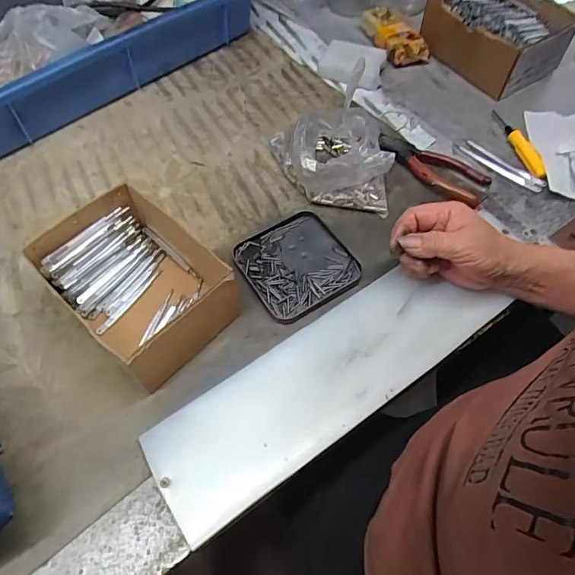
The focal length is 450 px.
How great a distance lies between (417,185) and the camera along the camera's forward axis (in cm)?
48.9

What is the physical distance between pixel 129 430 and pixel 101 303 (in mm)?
120

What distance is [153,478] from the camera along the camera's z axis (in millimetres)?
347

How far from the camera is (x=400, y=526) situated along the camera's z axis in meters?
0.344

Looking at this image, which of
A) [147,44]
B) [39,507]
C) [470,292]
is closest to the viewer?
[39,507]

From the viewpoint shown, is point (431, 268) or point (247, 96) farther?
point (247, 96)

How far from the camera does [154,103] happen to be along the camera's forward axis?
1.807 feet

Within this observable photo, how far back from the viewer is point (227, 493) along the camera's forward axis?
33.8 cm

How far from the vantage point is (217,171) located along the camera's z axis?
0.517 m

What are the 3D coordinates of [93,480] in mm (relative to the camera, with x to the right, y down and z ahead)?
(-151, 150, 351)

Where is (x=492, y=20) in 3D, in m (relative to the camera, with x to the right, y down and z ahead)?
(0.241, -0.314, 0.530)

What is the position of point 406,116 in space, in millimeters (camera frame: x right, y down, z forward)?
(143, -206, 543)

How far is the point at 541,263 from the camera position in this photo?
1.231 feet

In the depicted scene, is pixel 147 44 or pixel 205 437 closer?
pixel 205 437

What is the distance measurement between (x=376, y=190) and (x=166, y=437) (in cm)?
31.4

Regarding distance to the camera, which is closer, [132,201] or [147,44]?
[132,201]

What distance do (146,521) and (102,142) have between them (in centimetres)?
42.0

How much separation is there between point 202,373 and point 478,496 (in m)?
0.231

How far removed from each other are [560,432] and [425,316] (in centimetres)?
17.9

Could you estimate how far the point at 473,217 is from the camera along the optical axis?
37.3cm

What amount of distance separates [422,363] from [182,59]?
53.0cm

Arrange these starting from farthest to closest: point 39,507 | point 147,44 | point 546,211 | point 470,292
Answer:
point 147,44, point 546,211, point 470,292, point 39,507

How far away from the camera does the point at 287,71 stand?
22.98 inches
